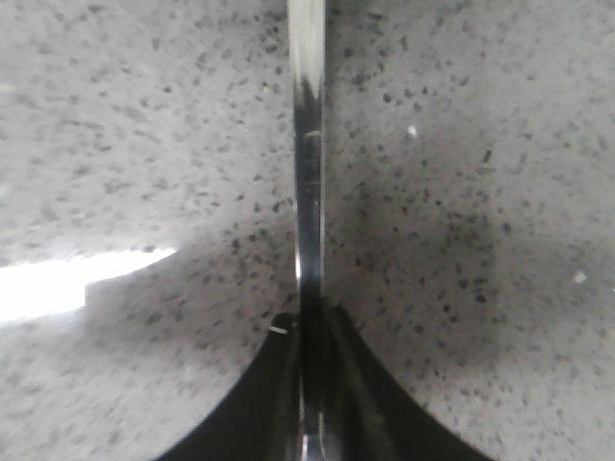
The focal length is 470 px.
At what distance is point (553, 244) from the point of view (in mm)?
132

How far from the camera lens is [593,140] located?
5.05 inches

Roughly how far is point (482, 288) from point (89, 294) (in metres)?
0.105

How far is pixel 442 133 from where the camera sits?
0.406ft

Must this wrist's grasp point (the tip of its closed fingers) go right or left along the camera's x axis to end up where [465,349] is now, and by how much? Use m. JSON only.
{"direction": "right", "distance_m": 0.043}

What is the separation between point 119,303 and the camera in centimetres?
12.4

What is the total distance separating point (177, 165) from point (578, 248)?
0.112 metres

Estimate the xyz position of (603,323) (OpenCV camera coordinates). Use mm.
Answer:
(87, 30, 138)

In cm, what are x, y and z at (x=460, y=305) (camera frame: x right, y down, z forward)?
(4.4, 2.4, 13.3)

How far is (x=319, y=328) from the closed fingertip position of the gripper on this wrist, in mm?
11

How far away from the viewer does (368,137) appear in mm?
122

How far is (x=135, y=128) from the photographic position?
0.116 m

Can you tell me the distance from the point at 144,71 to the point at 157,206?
0.108 feet

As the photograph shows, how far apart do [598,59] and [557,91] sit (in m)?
0.013

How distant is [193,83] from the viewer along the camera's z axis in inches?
4.55

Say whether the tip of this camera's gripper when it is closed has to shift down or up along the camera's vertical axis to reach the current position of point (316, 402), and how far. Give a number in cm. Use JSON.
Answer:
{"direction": "down", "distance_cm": 1.8}

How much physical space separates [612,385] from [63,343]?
0.513ft

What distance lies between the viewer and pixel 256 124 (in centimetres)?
11.9

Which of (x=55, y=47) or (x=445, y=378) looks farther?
(x=445, y=378)

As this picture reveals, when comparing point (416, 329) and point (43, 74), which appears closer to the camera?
point (43, 74)

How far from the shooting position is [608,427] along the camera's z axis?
0.474 feet

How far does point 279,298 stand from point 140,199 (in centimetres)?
4.4

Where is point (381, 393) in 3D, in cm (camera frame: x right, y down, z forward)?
(1.3, 2.8, 7.8)

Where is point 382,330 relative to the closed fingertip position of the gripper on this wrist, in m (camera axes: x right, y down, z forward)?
(0.019, -0.001, 0.016)
